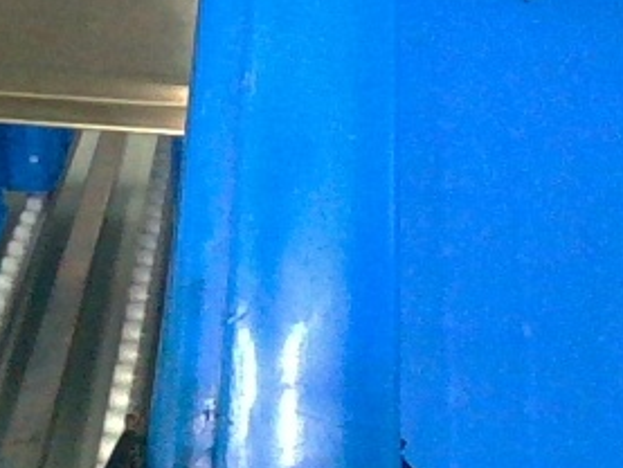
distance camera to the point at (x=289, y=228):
0.081 m
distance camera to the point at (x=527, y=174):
0.270 m
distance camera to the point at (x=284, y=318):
0.077 m
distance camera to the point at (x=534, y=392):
0.244 m
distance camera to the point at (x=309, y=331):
0.077 m
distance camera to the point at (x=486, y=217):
0.262 m
